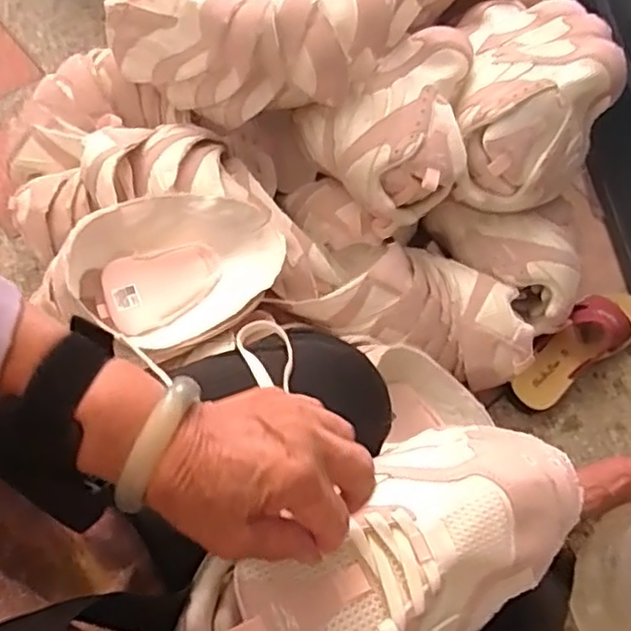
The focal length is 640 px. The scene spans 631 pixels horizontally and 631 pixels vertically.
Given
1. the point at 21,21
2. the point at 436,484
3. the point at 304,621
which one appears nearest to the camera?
the point at 304,621

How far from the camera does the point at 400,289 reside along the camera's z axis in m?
0.72

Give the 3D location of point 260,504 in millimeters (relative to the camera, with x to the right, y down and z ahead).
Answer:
(-24, 83, 280)

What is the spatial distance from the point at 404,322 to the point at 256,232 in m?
0.20

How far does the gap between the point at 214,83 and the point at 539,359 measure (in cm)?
52.6

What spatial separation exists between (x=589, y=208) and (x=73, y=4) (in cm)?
87.0

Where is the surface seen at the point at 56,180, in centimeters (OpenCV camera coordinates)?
(-32.6, -16.9, 82.2)

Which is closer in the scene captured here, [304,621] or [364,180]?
[304,621]

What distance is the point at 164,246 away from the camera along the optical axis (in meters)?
0.70

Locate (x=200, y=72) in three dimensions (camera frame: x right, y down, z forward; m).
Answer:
(-0.130, -0.274, 0.744)

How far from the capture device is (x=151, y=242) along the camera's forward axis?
69.5 cm

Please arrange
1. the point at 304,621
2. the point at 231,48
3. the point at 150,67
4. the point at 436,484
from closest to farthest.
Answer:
the point at 304,621 < the point at 436,484 < the point at 231,48 < the point at 150,67

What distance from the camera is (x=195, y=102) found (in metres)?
0.78

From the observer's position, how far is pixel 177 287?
695 millimetres

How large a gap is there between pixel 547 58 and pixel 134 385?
0.66 metres

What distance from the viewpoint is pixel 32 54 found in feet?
3.50

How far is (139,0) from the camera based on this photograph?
758 millimetres

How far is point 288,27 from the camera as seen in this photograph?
678 millimetres

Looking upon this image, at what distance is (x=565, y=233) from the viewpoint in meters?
0.79

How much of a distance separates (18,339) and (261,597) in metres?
0.19

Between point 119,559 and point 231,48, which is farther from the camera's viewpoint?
point 231,48

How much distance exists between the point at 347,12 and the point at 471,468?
0.50 metres

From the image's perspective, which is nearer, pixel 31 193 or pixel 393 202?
pixel 393 202
